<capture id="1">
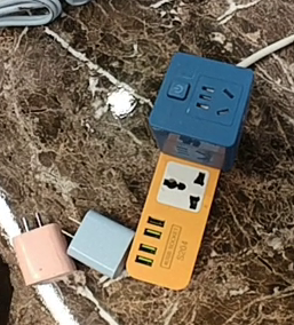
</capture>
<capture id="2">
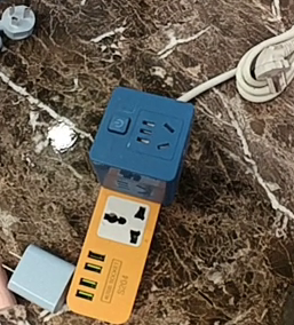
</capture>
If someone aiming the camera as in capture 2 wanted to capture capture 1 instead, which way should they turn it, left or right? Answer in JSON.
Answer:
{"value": "left"}
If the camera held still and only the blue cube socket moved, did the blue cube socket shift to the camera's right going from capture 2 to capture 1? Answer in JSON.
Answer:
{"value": "yes"}
